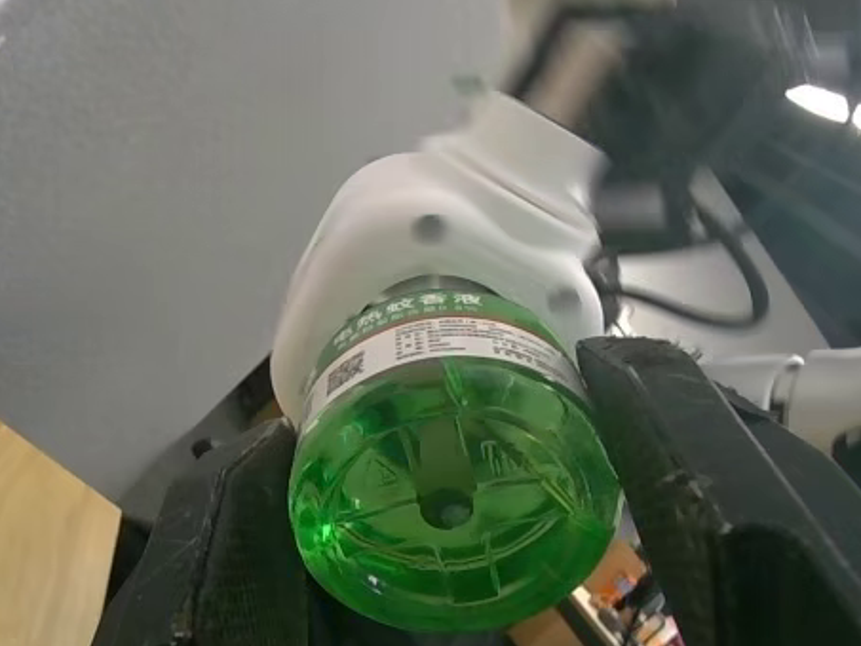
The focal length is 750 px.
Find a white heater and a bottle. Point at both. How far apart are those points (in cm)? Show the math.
White heater: at (455, 249), depth: about 12.4 cm
Bottle: at (449, 460), depth: about 9.7 cm
Difference across the image: about 3.1 cm
Depth difference = 12.4 - 9.7 = 2.7 cm
Total distance = sqrt(difference across the image^2 + depth difference^2) = sqrt(3.1^2 + 2.7^2) = 4.1 cm
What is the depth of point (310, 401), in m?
0.106
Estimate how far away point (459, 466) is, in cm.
9.7
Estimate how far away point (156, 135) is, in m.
0.678
